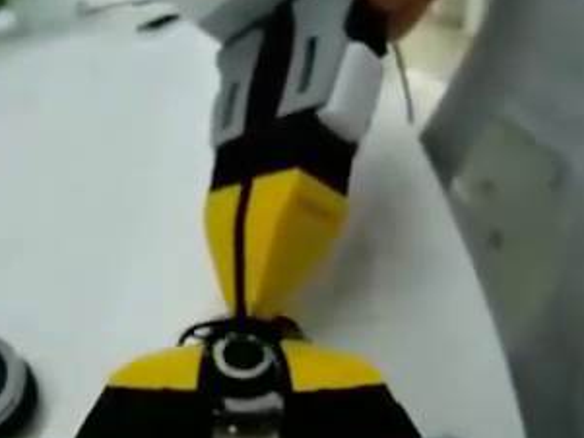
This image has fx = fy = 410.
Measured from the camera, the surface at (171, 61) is 43.8 cm away.
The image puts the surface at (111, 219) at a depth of 20.7 cm.
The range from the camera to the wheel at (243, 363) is 12.9 cm.
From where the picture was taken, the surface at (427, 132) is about 31.3 cm away.
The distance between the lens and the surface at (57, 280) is 16.9 cm.
